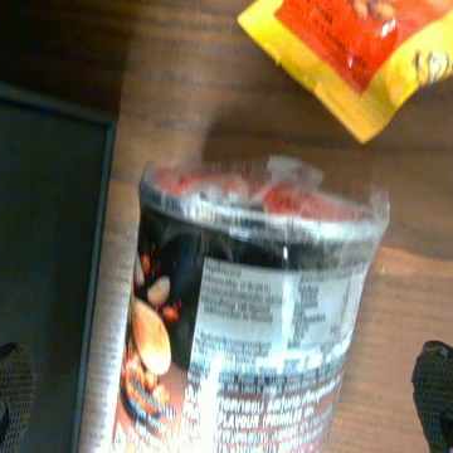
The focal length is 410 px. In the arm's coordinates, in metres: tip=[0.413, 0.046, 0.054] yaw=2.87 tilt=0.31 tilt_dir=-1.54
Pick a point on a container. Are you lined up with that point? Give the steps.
Container: pixel (259, 243)
Where the gripper would land: (216, 374)
Error right in the picture ≈ 0.010 m
Error up in the picture ≈ 0.032 m
Picture right, in the arm's axes = (cos(yaw), sin(yaw)) = (cos(2.87), sin(2.87)) = (-0.963, 0.268)
Picture up, in the arm's axes = (-sin(yaw), cos(yaw)) = (-0.268, -0.963)
Move = error right * picture right + error up * picture up = 0.010 * (-0.963, 0.268) + 0.032 * (-0.268, -0.963) = (-0.018, -0.028) m
New position = tip + move = (0.413, 0.046) + (-0.018, -0.028) = (0.395, 0.018) m
Distance to move = sqrt((-0.018)^2 + (-0.028)^2) = 0.033 m
Lined up (within 0.02 m)? 0.033 >= 0.02, so no
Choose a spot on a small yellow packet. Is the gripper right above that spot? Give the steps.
Small yellow packet: pixel (365, 49)
Where the gripper would land: (216, 374)
Error right in the picture ≈ 0.039 m
Error up in the picture ≈ 0.081 m
Picture right, in the arm's axes = (cos(yaw), sin(yaw)) = (cos(2.87), sin(2.87)) = (-0.963, 0.268)
Picture up, in the arm's axes = (-sin(yaw), cos(yaw)) = (-0.268, -0.963)
Move = error right * picture right + error up * picture up = 0.039 * (-0.963, 0.268) + 0.081 * (-0.268, -0.963) = (-0.059, -0.068) m
New position = tip + move = (0.413, 0.046) + (-0.059, -0.068) = (0.354, -0.022) m
Distance to move = sqrt((-0.059)^2 + (-0.068)^2) = 0.090 m
Lined up (within 0.02 m)? 0.090 >= 0.02, so no
